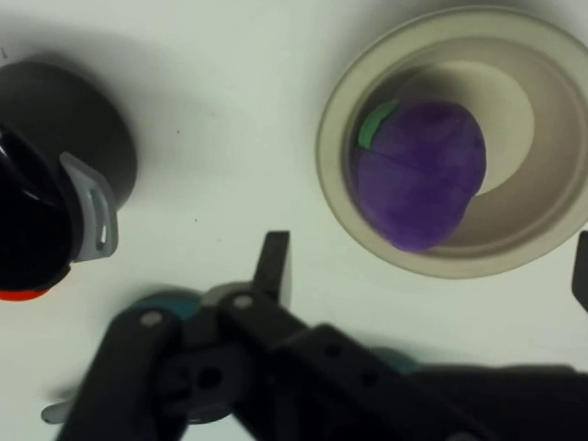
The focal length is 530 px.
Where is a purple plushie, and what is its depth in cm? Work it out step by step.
Pixel: (421, 171)
Endpoints: (421, 102), (421, 250)
Size in pixels = 250 − 102 = 148 px
Physical size ≈ 7.6 cm
Depth = focal length × physical size ÷ size in pixels = 530 × 7.6 ÷ 148 = 27.2 cm
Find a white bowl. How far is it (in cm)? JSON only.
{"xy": [485, 58], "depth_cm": 28.1}
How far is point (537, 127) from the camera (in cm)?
30.3
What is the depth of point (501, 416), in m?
0.086
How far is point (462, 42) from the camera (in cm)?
26.0
